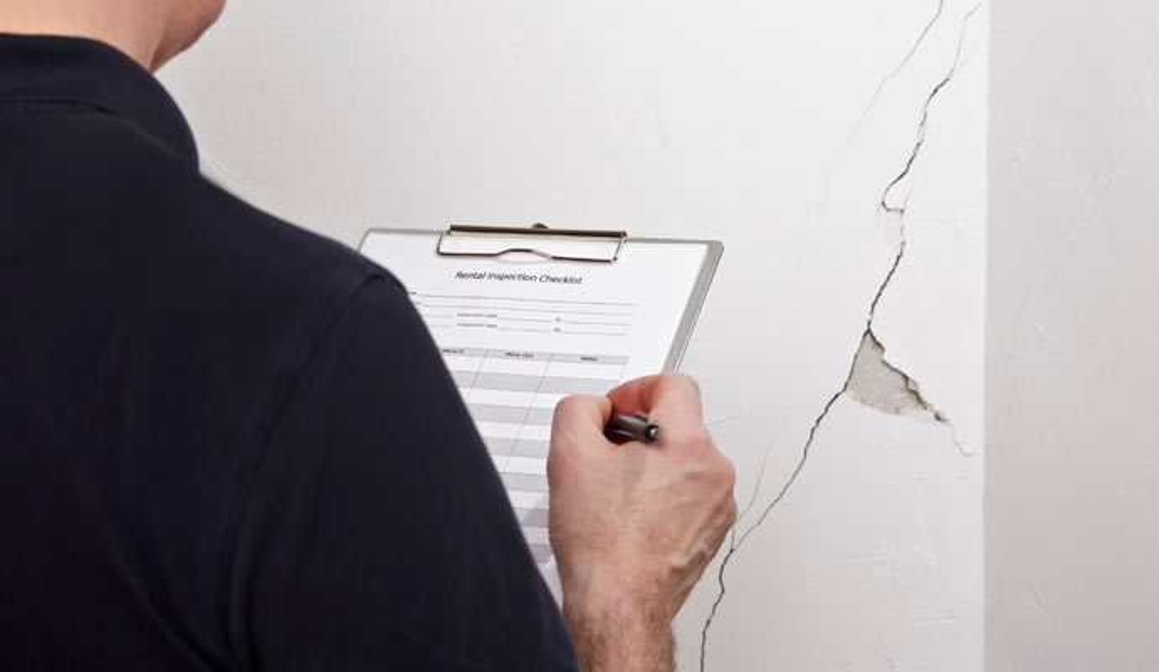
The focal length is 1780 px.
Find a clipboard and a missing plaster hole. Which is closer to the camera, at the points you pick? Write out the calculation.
Clipboard: pixel (545, 328), depth ≈ 110.8 cm
Missing plaster hole: pixel (886, 383), depth ≈ 137.8 cm
Compare the depths: 110.8 < 137.8
Closer to the camera: clipboard
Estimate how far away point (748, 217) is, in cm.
138.7
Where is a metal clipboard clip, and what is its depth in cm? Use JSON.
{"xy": [533, 232], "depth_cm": 115.6}
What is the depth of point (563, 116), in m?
1.413
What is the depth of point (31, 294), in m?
0.740
